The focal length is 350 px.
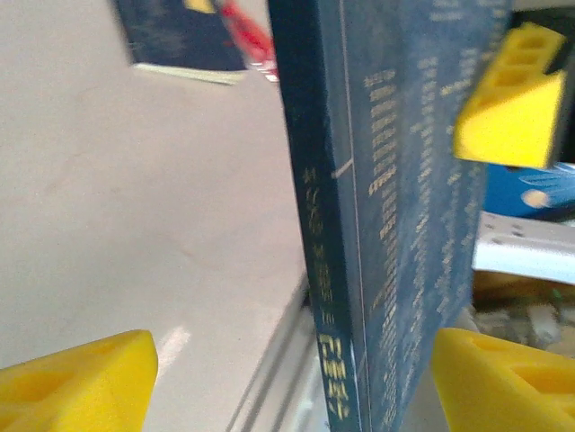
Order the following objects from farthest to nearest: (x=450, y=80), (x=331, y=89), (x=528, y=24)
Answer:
(x=528, y=24), (x=450, y=80), (x=331, y=89)

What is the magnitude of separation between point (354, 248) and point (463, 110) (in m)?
0.082

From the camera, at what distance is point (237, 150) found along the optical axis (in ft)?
1.266

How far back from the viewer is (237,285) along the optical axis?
327 mm

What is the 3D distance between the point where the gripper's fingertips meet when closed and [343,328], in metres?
0.021

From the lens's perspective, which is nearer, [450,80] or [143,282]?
[450,80]

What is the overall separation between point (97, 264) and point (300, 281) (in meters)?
0.217

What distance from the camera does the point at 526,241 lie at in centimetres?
36.3

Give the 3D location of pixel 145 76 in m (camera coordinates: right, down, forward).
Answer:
(-0.130, -0.128, 0.322)

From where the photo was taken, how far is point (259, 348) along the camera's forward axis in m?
0.324

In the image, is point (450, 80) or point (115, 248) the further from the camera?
point (115, 248)

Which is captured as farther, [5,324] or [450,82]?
[5,324]

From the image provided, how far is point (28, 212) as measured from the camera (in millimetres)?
218

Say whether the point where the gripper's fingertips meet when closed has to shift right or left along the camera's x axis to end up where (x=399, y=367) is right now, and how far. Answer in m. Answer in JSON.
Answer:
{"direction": "right", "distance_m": 0.036}

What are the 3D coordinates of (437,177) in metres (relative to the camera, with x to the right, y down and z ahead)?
(0.050, -0.013, 0.119)

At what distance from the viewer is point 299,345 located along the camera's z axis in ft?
1.175

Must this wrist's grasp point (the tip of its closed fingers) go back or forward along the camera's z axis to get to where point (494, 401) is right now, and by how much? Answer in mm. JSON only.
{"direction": "back", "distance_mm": 27}

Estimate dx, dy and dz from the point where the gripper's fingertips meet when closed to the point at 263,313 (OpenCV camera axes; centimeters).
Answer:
(-2.5, 6.0, 24.7)

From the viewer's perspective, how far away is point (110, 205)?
25.9 cm

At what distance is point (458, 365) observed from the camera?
3.17 inches

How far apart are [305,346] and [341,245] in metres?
0.322

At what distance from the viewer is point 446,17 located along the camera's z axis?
0.096m

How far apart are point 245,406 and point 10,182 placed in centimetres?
23.6

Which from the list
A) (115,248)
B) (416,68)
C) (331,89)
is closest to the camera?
(331,89)

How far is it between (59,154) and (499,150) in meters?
0.264

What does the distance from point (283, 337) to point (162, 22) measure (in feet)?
1.084

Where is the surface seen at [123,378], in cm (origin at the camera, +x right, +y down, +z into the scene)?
(-3.7, 3.6, 7.8)
